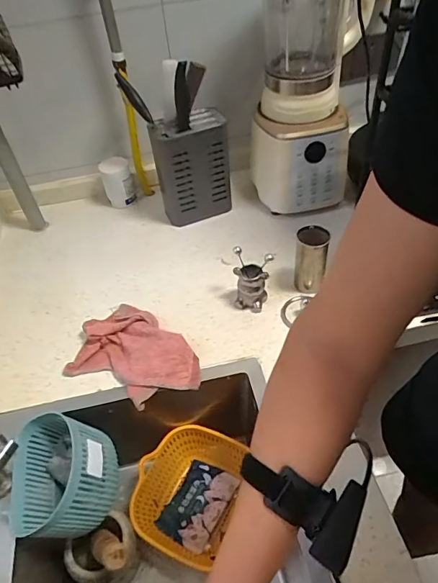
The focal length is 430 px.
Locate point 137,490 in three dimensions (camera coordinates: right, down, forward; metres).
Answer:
(-0.138, 0.335, 0.723)

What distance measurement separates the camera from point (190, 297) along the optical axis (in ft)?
2.681

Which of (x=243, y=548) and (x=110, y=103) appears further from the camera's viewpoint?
(x=110, y=103)

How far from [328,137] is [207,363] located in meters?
0.487

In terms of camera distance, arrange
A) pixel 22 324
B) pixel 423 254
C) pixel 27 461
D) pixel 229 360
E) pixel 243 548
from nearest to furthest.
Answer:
1. pixel 423 254
2. pixel 243 548
3. pixel 27 461
4. pixel 229 360
5. pixel 22 324

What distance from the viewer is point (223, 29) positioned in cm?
75.3

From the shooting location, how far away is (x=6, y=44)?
0.700 m

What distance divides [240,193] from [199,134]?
334 millimetres

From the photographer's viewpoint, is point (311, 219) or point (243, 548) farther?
point (311, 219)

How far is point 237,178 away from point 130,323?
538mm

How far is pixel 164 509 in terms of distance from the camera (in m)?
0.747

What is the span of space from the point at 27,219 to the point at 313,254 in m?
0.644

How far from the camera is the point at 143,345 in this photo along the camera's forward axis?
28.50 inches

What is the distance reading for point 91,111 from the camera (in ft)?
3.447

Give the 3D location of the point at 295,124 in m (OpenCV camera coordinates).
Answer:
(0.148, -0.323, 0.828)

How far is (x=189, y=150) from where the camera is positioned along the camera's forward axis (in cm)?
84.2

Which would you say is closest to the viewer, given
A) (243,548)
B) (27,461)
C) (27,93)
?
(243,548)

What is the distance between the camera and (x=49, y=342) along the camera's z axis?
2.531ft

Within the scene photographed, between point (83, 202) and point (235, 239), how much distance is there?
39.3cm

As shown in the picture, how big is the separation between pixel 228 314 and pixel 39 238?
1.564ft

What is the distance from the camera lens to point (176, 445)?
2.558 ft

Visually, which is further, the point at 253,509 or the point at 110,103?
the point at 110,103

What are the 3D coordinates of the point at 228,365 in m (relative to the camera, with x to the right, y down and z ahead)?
(0.015, 0.124, 0.712)
